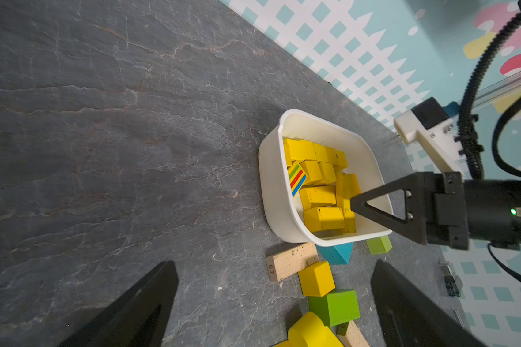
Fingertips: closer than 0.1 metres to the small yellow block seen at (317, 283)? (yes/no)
No

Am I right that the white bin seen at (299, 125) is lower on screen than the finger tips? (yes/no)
No

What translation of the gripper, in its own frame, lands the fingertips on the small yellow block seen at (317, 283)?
Right by 2.1 inches, down by 5.5 inches, forward by 3.4 inches

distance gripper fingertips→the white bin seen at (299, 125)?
~9.1 inches

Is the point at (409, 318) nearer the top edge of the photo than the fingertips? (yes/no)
No

